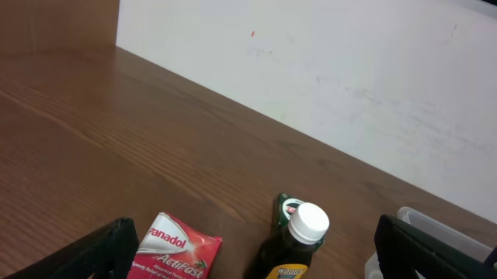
Query: What left/right and up/down correction puts the small dark bottle dead ahead of the jaws? Reply in plain English.
Result: The offset is 1.2 inches right and 4.5 inches down.
Query: Given the gripper's current pointing direction, how far ahead of the fingertips is the white cap? Reply in plain English.
Result: 3.3 inches along the approach axis.
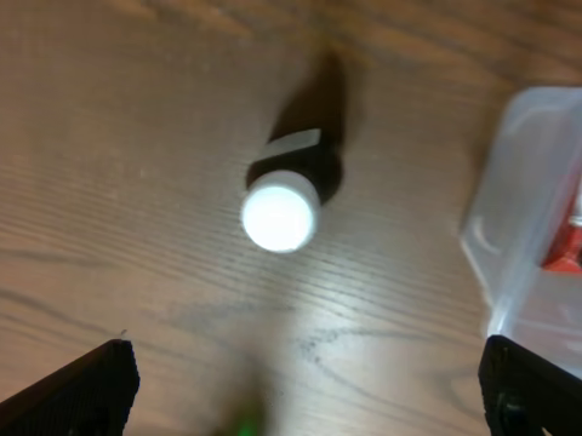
Query: What left/right and up/down correction puts the white cap dead ahead of the jaws? Reply in plain English.
Result: The offset is 0.3 inches left and 0.3 inches up.
Query: Given the gripper's current pointing direction, how far ahead of the fingertips is the white cap? Reply in plain English.
Result: 2.8 inches along the approach axis.
